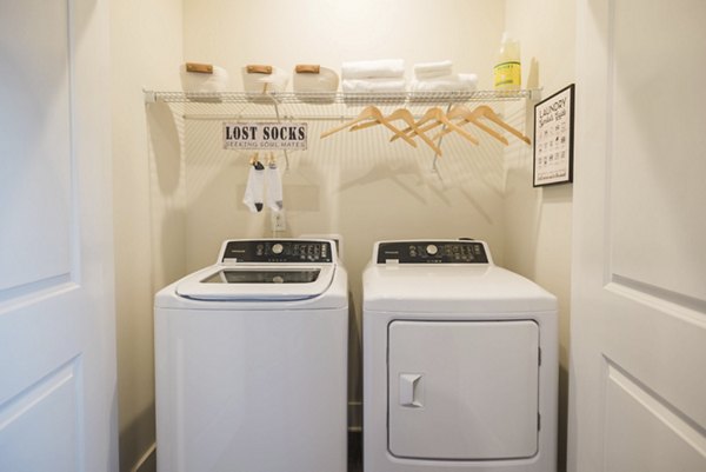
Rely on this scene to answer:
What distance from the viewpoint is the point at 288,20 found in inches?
82.5

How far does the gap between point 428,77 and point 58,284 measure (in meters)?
1.61

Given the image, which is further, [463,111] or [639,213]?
[463,111]

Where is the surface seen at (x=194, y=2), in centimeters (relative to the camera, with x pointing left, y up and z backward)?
(92, 136, -210)

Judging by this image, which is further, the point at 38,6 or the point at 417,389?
the point at 417,389

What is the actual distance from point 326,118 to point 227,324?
1367 millimetres

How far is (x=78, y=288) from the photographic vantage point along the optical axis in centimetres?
97

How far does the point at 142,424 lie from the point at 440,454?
1390mm

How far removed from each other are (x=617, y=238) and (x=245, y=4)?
7.28 feet

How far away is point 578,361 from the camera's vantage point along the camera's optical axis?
1.08 metres

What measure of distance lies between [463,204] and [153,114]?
5.64 feet

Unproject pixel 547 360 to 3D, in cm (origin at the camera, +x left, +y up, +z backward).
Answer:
(-64, -41, -119)

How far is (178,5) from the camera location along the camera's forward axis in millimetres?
2045

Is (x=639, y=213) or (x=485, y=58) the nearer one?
(x=639, y=213)

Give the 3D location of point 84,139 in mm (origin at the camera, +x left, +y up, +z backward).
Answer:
(730, 262, -980)

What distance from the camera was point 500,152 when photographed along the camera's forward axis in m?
2.12

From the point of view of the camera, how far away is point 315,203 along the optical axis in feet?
7.05

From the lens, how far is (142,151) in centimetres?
169

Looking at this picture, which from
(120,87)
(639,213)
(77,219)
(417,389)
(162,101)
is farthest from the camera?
(162,101)

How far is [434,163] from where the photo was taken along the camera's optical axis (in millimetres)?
2047

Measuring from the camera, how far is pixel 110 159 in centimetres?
111

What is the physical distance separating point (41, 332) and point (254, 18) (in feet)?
6.42

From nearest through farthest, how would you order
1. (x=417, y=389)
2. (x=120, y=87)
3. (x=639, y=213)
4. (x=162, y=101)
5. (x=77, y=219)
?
(x=639, y=213) < (x=77, y=219) < (x=417, y=389) < (x=120, y=87) < (x=162, y=101)
